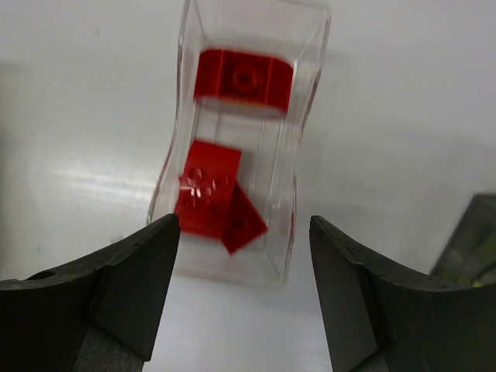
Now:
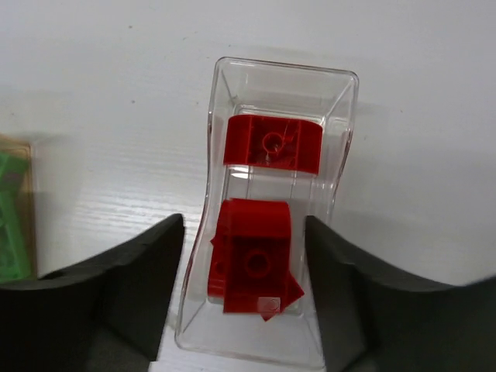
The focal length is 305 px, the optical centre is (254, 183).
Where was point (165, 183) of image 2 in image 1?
[133, 119]
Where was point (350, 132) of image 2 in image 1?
[319, 71]
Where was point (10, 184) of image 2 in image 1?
out of view
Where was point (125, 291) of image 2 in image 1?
on the gripper
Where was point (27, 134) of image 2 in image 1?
out of view
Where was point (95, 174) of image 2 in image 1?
[58, 108]
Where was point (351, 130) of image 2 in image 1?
[322, 71]
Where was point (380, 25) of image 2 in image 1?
out of view
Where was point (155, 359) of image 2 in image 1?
on the gripper
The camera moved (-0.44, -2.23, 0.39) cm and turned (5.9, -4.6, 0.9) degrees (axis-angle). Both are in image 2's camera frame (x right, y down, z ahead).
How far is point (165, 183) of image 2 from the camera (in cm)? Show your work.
Match in image 1: (133, 119)
Lens distortion: small
Corrected for the turn = (133, 119) rotated by (-5.9, 4.6, -0.9) degrees = (161, 154)
Shift in y = 154 - 183 = -29 px
Pixels from centre = 154 - 183 = -29 px
Depth = (focal length × move down - pixels from centre × move ahead) / shift = (305 × (-2.23) - (-29) × 0.39) / (-29) = (-680.15 - (-11.31)) / (-29) = -668.84 / (-29) = 23.1 cm
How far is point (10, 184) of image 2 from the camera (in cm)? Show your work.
Match in image 1: out of view, so can't triangulate
Estimated depth ≈ 22.1 cm
